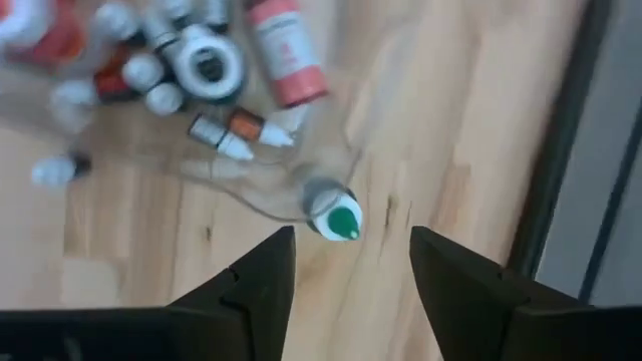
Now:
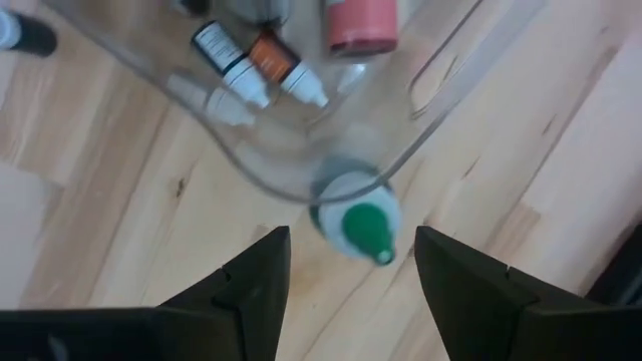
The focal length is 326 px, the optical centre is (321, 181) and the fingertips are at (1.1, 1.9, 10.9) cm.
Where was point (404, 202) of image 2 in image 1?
[370, 192]
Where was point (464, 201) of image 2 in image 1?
[412, 175]
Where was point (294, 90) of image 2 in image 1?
[268, 141]
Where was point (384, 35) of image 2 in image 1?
[317, 90]
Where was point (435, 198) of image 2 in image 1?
[391, 181]
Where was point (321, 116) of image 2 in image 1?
[292, 152]
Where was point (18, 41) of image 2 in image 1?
[73, 174]
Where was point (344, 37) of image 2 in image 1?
[292, 99]
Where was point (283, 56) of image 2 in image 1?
[253, 122]
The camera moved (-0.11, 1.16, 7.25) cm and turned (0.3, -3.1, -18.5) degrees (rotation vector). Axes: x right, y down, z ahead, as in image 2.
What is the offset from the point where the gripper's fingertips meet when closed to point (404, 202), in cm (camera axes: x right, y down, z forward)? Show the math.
Same point in image 1: (370, 192)
Lens distortion: small
Corrected for the turn = (370, 192) rotated by (-0.3, 3.1, 18.5) degrees = (382, 212)
Parallax in x = 382 - 404 = -22 px
Pixels from centre = 382 - 321 = 61 px
Depth = (focal length · move right - pixels from centre · move ahead) / parallax = (326 · (-0.11) - 61 · 7.25) / (-22) = (-35.86 - 442.25) / (-22) = -478.11 / (-22) = 21.7 cm
Right of the camera = (x - centre x) · depth / focal length = (404 - 321) · 21.7 / 326 = 5.5 cm
Down from the camera = (y - centre y) · depth / focal length = (202 - 181) · 21.7 / 326 = 1.4 cm
Offset = (right, down, depth) - fingertips = (5.5, 1.4, 21.7) - (1.1, 1.9, 10.9) = (4.4, -0.5, 10.8) cm
Is that point where the fingertips would close? no
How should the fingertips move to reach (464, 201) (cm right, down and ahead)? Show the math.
Same point in image 1: (412, 175)
Lens distortion: small
Corrected for the turn = (412, 175) rotated by (-0.3, 3.1, 18.5) degrees = (428, 209)
Parallax in x = 428 - 464 = -36 px
Pixels from centre = 428 - 321 = 107 px
Depth = (focal length · move right - pixels from centre · move ahead) / parallax = (326 · (-0.11) - 107 · 7.25) / (-36) = (-35.86 - 775.75) / (-36) = -811.61 / (-36) = 22.5 cm
Right of the camera = (x - centre x) · depth / focal length = (464 - 321) · 22.5 / 326 = 9.9 cm
Down from the camera = (y - centre y) · depth / focal length = (201 - 181) · 22.5 / 326 = 1.4 cm
Offset = (right, down, depth) - fingertips = (9.9, 1.4, 22.5) - (1.1, 1.9, 10.9) = (8.8, -0.5, 11.6) cm
Is that point where the fingertips would close? no
